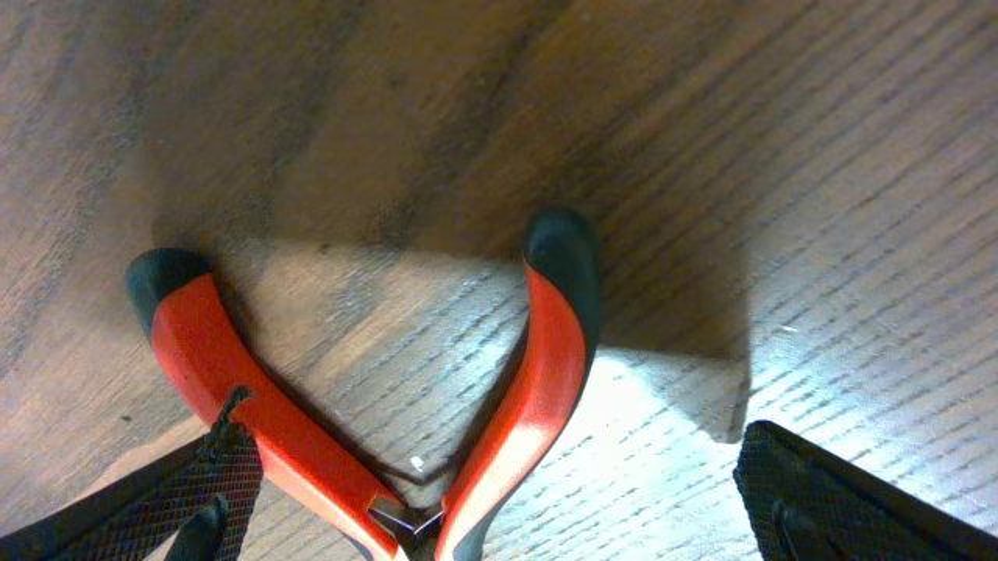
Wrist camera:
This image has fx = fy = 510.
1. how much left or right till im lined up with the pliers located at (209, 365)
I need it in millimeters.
Around 54 mm to the left.
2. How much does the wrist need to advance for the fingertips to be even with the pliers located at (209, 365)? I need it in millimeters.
8 mm from the fingertips.
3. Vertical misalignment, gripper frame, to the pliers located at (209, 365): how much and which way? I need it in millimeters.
Target offset 16 mm up.
